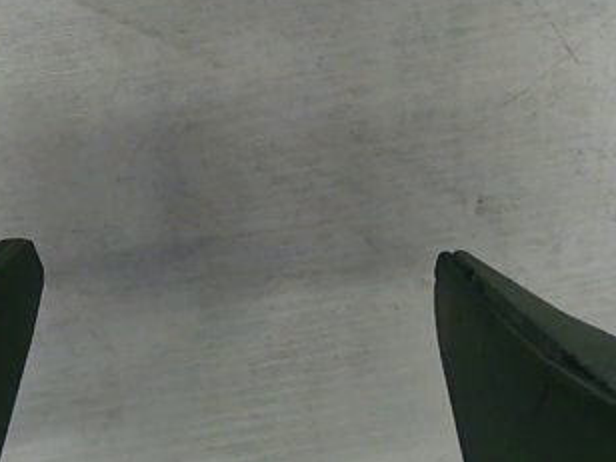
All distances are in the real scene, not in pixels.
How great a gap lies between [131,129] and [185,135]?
1.2 centimetres

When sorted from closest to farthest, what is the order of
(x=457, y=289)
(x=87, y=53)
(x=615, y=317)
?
1. (x=457, y=289)
2. (x=87, y=53)
3. (x=615, y=317)

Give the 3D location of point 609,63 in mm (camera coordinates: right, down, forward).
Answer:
(70, -39, 184)

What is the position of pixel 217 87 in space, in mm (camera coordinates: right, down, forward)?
(-20, -31, 169)

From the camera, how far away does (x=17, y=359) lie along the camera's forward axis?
0.454 ft

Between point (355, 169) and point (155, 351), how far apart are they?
6.5 cm

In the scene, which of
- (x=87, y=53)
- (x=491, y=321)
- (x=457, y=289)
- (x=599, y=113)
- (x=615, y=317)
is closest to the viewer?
(x=491, y=321)

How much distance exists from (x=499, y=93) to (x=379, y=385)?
0.079 meters

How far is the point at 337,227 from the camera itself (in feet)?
0.613

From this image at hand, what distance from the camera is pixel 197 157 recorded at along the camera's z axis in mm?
174

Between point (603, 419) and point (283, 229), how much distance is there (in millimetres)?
113

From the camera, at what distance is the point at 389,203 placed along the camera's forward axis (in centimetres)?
18.7

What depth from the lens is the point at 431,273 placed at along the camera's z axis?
0.196 m

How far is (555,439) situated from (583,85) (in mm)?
116

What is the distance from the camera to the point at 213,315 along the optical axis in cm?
18.9

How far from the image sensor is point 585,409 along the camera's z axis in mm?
83

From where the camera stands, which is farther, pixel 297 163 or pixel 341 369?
pixel 341 369

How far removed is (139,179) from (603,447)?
120 mm

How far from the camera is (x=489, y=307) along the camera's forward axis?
11.6cm

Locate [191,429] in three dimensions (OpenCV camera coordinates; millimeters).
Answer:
(-30, 49, 200)

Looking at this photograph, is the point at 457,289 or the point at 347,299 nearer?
the point at 457,289

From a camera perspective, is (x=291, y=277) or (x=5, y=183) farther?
(x=291, y=277)

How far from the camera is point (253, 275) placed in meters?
0.187
